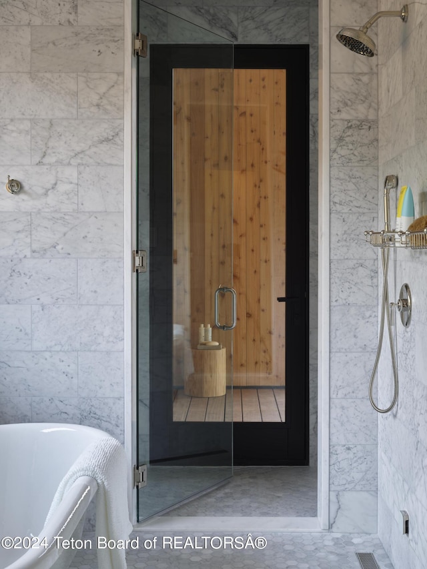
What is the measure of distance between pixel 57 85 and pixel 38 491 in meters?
1.84

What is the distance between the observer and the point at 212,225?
10.5 feet

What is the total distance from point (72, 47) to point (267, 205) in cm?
151

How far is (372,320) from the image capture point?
2.87 meters

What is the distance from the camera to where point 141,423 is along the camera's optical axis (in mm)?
2920

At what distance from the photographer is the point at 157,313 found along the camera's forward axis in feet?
9.72

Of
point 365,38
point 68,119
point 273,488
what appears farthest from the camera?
point 273,488

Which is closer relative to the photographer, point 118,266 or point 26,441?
point 26,441

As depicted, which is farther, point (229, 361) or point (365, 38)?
point (229, 361)

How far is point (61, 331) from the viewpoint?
2926 millimetres

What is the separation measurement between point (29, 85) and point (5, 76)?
121 millimetres

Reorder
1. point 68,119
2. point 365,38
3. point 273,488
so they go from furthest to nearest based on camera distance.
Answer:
point 273,488 → point 68,119 → point 365,38

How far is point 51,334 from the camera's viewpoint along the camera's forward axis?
9.61ft

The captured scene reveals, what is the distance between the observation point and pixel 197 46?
306 cm

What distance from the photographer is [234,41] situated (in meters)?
3.70

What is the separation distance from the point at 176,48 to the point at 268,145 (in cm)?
100

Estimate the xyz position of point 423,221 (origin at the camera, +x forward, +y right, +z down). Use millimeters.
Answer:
(1915, 673, -201)

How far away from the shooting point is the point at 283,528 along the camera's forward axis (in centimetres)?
293

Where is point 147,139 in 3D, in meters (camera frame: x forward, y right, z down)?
(2.88, -0.32, -0.70)

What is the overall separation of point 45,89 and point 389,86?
1.60m

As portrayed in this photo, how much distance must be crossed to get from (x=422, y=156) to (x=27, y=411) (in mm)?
2141

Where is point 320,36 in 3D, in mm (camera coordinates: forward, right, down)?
(2861, 512, -1186)
